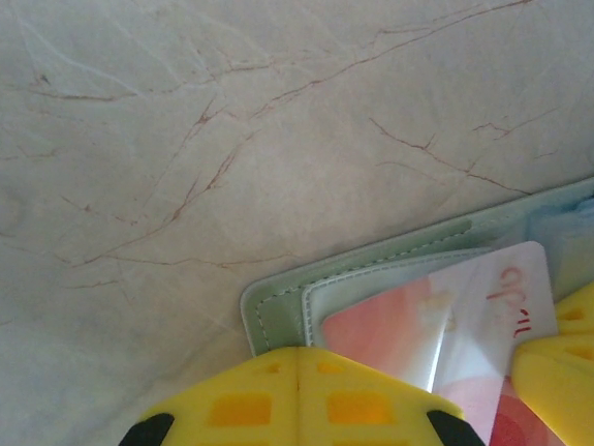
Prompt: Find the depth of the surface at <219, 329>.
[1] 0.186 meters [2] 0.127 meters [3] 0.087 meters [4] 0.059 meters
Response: [3]

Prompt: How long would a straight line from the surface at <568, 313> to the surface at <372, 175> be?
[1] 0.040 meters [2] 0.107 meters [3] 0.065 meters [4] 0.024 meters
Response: [3]

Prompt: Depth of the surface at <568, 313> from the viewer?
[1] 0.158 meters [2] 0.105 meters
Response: [2]

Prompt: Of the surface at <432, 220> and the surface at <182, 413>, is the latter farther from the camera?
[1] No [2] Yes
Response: [1]

